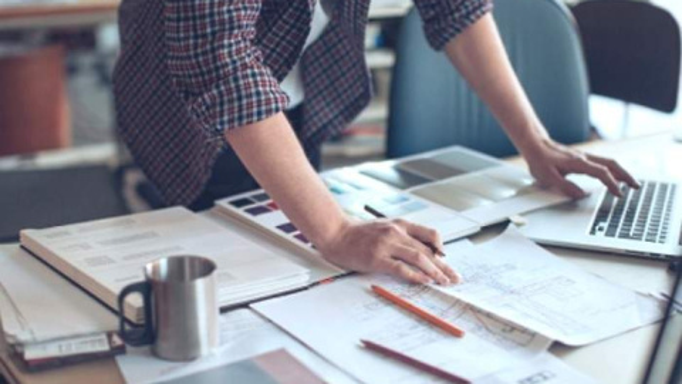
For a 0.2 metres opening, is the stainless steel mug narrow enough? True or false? True
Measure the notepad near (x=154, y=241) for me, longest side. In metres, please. My estimate is 0.32 metres.
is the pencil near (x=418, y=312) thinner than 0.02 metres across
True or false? True
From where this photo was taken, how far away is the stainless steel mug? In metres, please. About 1.42 metres from the camera.
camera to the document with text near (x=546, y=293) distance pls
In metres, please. Estimated at 1.57 metres.
